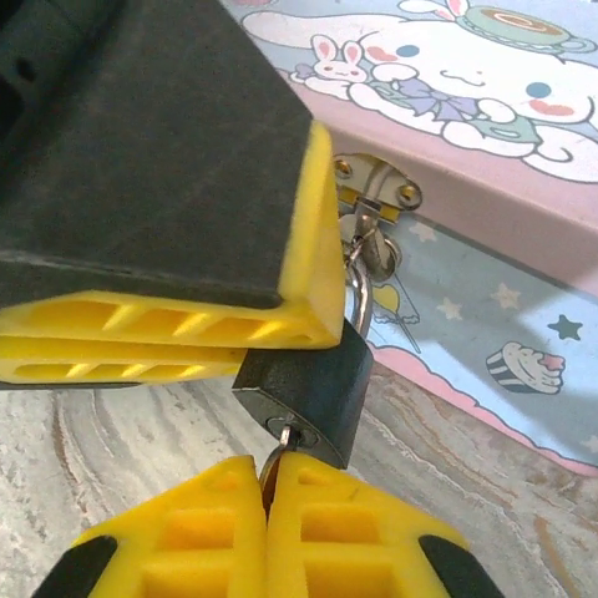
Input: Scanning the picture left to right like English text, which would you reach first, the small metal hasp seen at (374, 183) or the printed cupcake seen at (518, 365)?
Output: the small metal hasp
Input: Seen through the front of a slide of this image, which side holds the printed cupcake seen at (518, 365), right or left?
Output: right
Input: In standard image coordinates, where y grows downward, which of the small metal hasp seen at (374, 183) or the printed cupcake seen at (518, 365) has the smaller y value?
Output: the small metal hasp
